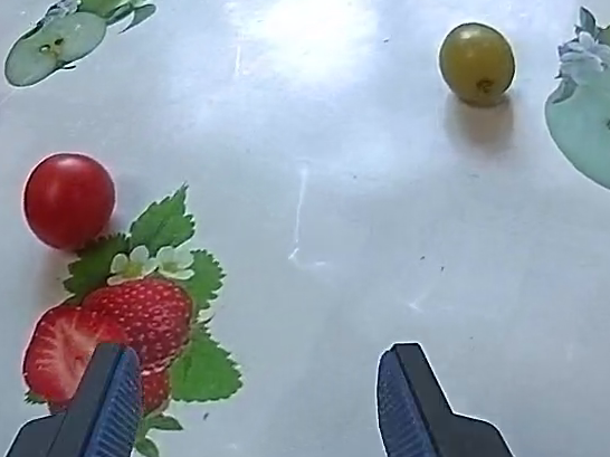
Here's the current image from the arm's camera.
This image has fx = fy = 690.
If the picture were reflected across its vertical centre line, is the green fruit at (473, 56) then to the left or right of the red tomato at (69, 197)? left
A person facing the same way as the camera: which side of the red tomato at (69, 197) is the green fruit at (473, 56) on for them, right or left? right
